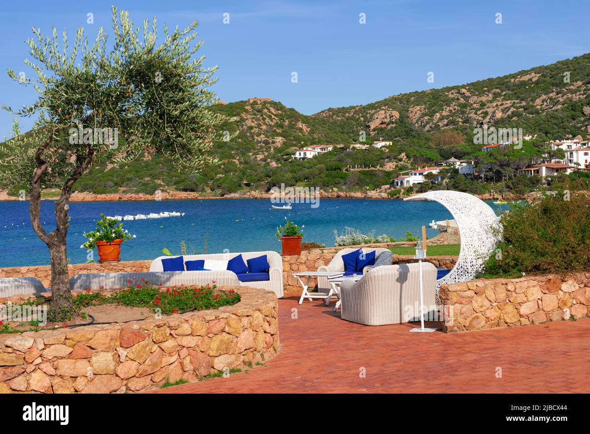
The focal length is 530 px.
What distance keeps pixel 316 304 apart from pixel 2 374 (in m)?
6.47

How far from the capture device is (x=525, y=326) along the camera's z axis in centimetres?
759

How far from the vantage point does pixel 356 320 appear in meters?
8.31

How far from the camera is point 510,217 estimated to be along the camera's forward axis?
8.84 metres

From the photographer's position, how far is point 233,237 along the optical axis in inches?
1665

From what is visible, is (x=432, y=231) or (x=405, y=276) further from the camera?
(x=432, y=231)

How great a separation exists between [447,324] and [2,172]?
6.13 m

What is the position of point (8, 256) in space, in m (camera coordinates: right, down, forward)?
(-19.24, 2.67, 35.84)

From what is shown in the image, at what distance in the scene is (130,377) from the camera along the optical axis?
5.25 meters

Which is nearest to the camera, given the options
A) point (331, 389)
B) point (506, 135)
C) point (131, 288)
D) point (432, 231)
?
point (331, 389)

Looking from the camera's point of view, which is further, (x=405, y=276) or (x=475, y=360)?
(x=405, y=276)

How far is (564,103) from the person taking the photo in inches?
2958

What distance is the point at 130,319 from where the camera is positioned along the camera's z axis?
6.61 metres

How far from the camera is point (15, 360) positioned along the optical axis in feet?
16.1

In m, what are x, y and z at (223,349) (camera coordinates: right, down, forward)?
(-0.79, 1.45, 5.84)

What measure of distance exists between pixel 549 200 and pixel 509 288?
2.14 meters

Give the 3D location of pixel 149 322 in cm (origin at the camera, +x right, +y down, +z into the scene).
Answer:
(-148, 107, 544)

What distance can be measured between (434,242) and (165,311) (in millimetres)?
17599

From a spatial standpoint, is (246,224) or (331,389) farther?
(246,224)

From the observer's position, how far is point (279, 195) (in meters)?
73.8

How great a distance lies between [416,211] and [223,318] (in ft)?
204

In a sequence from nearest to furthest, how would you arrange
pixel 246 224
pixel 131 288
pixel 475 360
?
pixel 475 360, pixel 131 288, pixel 246 224
